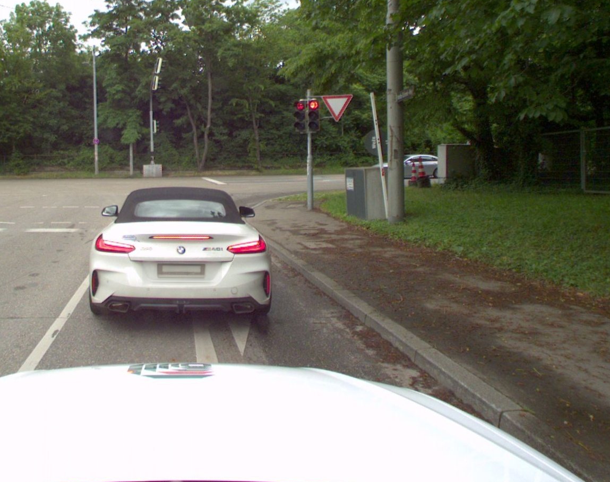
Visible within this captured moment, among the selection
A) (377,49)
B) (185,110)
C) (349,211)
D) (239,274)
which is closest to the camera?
(239,274)

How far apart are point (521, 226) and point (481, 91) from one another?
37.1ft

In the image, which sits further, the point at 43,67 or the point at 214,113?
the point at 214,113

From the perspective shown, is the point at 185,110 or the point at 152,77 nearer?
the point at 152,77

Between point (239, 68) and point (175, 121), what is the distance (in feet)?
29.4

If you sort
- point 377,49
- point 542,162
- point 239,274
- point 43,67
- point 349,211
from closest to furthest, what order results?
1. point 239,274
2. point 377,49
3. point 349,211
4. point 542,162
5. point 43,67

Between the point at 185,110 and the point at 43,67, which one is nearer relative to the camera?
the point at 43,67

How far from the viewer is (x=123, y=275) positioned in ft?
14.8

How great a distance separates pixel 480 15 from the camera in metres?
5.94

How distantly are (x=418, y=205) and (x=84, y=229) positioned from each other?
8.50 m

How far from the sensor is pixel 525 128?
17142 millimetres

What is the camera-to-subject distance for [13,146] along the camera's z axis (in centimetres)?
3466

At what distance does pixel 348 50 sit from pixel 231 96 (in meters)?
26.1

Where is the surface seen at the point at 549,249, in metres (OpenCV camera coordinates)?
(3.28, 0.04, 8.66)

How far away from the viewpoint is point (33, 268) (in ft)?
23.1

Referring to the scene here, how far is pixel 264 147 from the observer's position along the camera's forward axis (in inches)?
1620

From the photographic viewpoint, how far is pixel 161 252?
461 centimetres

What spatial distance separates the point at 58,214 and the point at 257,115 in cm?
2735

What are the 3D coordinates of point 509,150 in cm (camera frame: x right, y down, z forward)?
(731, -353, 2215)

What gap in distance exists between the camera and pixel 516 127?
19324 millimetres

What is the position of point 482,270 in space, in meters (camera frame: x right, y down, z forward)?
(2.10, 0.32, 7.58)

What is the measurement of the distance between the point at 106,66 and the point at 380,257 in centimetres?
3508

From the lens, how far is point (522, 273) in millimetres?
7339
